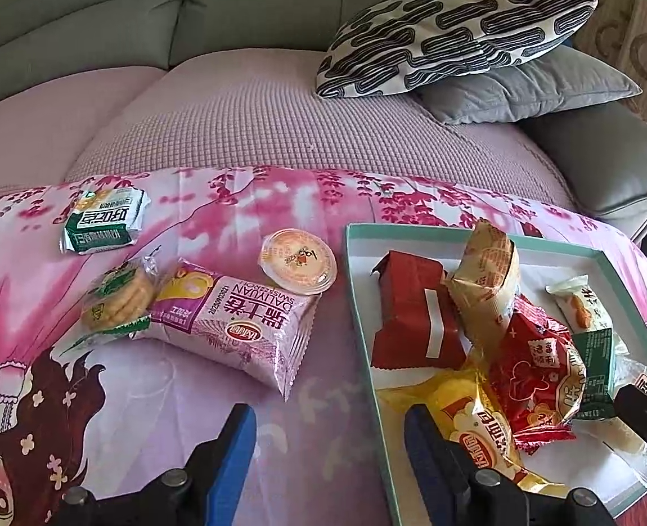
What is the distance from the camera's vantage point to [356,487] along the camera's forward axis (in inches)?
5.84

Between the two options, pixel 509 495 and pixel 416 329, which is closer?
pixel 509 495

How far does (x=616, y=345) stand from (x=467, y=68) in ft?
1.257

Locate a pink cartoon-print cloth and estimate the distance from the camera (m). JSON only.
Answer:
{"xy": [161, 444], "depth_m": 0.150}

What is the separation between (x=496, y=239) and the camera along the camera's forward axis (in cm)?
22.8

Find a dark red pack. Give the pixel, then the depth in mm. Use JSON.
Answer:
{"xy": [414, 314], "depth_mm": 195}

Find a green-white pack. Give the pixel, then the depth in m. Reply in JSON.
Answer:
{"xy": [104, 219], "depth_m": 0.225}

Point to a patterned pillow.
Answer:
[453, 33]

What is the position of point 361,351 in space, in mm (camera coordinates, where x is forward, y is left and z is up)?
(181, -21, -47)

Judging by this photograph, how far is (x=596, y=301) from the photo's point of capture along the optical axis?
0.794 ft

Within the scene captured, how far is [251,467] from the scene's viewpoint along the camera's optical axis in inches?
5.87

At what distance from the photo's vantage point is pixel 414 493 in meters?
0.145

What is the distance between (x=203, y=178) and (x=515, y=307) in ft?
0.904

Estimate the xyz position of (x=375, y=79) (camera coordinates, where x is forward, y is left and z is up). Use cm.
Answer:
(42.3, -6.8, 25.5)

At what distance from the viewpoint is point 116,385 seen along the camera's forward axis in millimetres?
167

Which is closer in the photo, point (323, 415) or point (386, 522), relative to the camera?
point (386, 522)

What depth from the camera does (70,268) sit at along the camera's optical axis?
22.1 centimetres

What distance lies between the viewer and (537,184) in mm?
425

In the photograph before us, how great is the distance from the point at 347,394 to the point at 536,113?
53.3cm

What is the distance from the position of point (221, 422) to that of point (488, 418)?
0.442ft

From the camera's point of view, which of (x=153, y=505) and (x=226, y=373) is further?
(x=226, y=373)

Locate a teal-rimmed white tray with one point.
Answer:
(360, 297)

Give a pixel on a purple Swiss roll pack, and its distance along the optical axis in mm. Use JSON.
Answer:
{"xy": [239, 320], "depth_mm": 176}
